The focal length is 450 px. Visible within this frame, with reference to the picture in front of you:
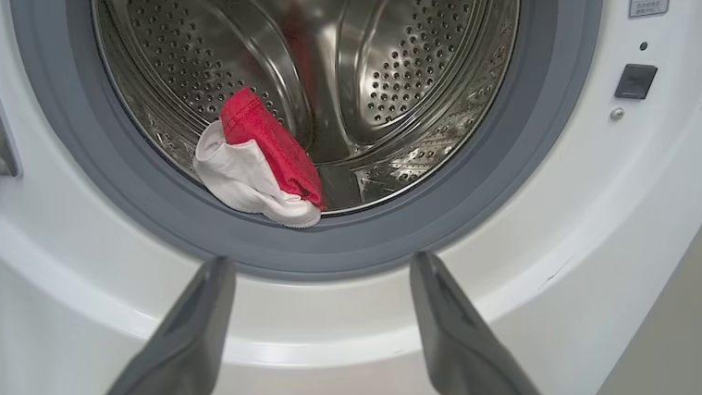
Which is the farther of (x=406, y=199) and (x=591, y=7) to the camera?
(x=406, y=199)

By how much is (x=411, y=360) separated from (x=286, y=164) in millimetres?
199

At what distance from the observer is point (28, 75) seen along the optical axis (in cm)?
24.2

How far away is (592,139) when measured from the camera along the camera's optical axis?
302 mm

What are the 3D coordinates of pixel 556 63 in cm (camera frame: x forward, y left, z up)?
(27.3, -12.1, 7.9)

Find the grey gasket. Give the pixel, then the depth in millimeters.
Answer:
(299,250), 347 millimeters

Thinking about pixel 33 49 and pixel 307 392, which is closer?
pixel 33 49

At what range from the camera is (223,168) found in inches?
12.60

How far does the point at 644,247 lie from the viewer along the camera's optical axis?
33.5 cm

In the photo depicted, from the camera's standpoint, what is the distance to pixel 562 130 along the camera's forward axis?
300 millimetres

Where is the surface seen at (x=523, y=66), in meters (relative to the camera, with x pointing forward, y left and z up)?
(0.305, -0.113, 0.086)

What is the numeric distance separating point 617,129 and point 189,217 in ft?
0.961

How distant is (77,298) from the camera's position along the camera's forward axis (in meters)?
0.305

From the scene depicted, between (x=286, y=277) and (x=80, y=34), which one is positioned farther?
(x=286, y=277)

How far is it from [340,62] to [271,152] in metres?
0.285

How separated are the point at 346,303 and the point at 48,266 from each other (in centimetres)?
21.9

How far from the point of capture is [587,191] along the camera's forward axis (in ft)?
1.056

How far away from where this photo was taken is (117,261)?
313 millimetres
